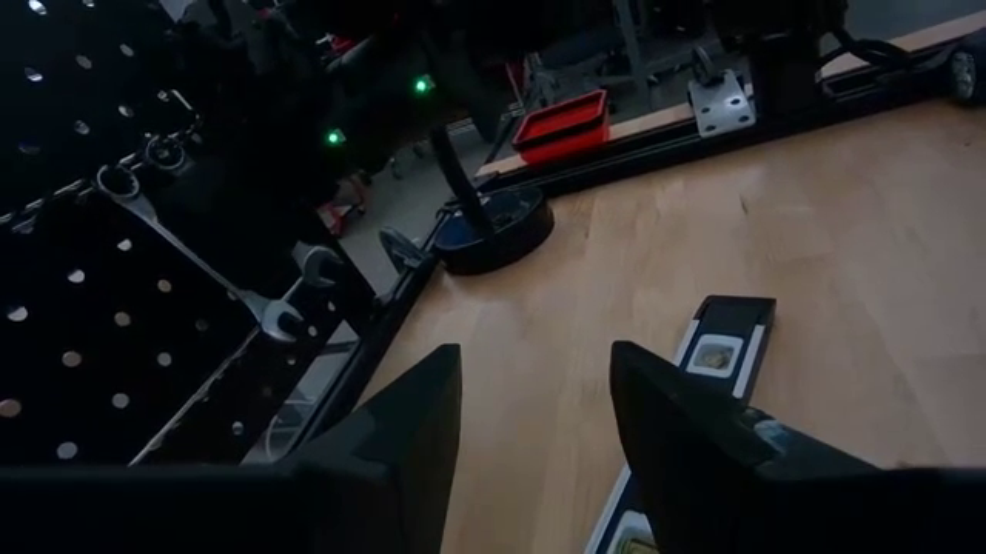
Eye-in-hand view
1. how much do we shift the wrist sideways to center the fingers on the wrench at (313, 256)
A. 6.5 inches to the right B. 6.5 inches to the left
B
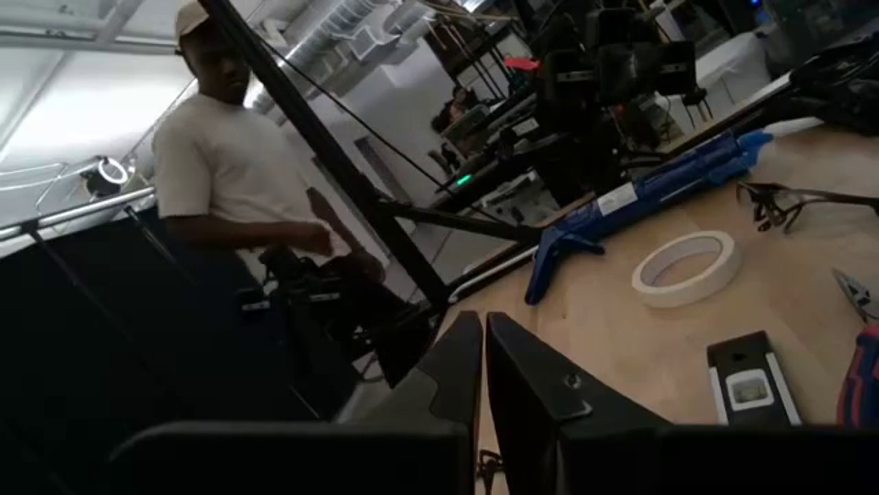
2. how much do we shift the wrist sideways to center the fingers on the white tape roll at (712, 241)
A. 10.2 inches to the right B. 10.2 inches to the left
A
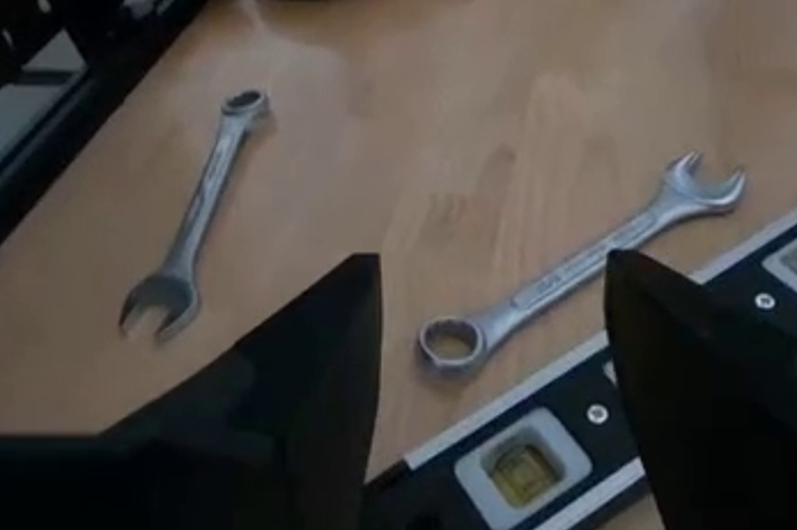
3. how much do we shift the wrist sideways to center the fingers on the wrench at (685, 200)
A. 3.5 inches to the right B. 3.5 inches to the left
A
